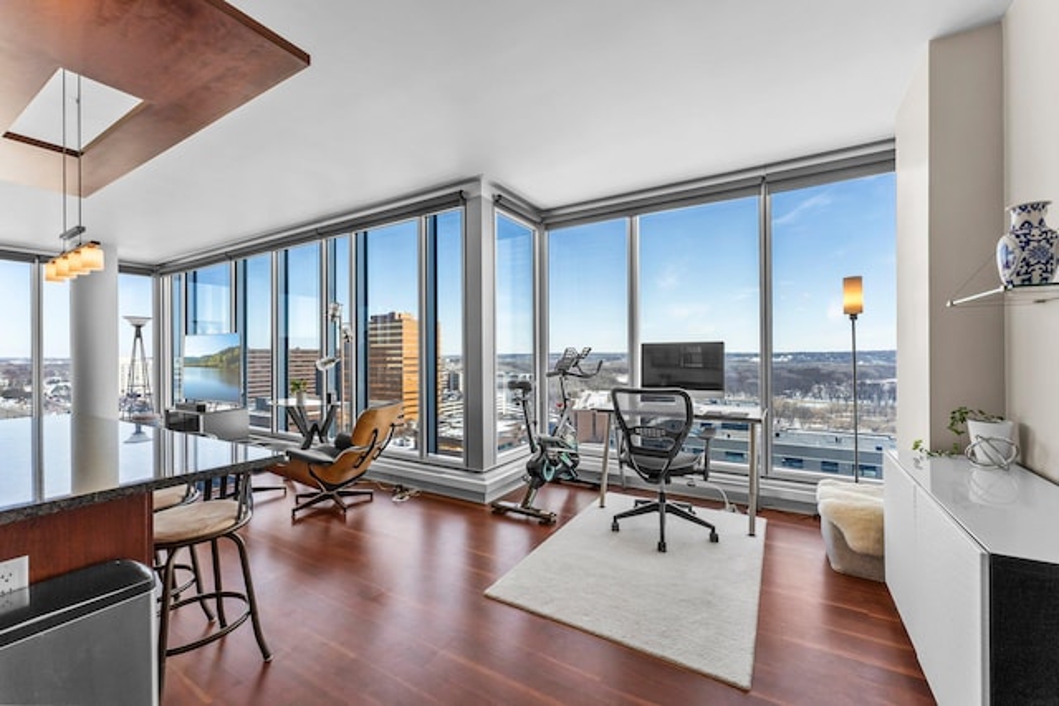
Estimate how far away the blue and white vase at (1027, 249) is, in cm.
154.7
